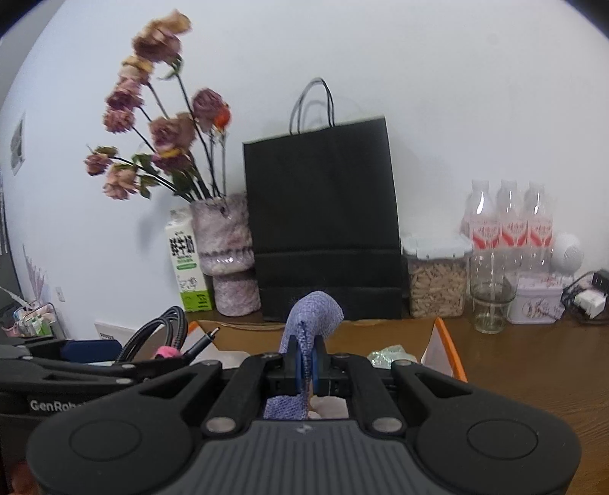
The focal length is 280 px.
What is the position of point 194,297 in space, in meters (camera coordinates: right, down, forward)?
(-0.252, 0.051, 0.609)

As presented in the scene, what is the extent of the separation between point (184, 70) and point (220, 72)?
0.396 ft

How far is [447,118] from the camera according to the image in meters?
0.42

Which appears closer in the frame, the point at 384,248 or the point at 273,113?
the point at 384,248

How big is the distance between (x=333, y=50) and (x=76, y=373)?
24.35 inches

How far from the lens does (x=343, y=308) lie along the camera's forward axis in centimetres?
47.9

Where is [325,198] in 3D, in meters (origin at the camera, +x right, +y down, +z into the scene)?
(0.031, -0.121, 0.435)

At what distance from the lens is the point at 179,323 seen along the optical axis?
0.20 m

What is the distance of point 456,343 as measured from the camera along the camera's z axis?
364 mm

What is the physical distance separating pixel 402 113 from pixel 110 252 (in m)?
0.98

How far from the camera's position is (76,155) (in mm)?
756

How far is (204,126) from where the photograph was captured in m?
0.39

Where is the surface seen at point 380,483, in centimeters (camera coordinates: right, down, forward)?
(1.3, 3.6, 3.8)

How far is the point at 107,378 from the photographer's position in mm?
100

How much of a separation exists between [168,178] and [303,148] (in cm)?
29.9

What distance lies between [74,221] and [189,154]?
889 millimetres

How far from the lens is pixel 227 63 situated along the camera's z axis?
498 mm

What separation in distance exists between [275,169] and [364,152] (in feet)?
0.49

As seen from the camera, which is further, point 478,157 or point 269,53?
point 269,53

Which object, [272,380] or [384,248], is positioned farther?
[384,248]

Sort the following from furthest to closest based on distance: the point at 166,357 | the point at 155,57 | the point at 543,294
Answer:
the point at 543,294 → the point at 155,57 → the point at 166,357

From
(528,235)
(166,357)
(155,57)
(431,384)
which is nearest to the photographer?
(431,384)

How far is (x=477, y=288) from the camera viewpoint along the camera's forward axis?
15.24 inches
